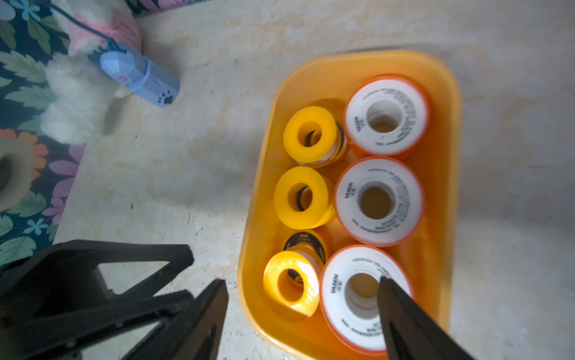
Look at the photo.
> At what distance from the camera does the white plush toy near (78, 93) appear?
28.6 cm
> Looking at this photo, would you say the spot at (289, 41) is nearer to the camera than the spot at (481, 179)? True or false?
false
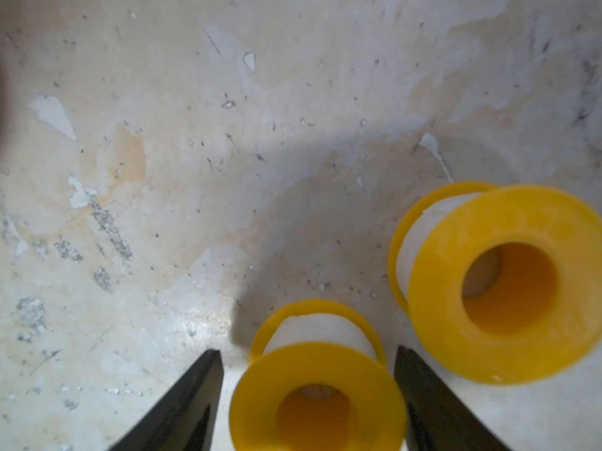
> At what distance from the camera does the spot at (593, 193) appear?
9.2 cm
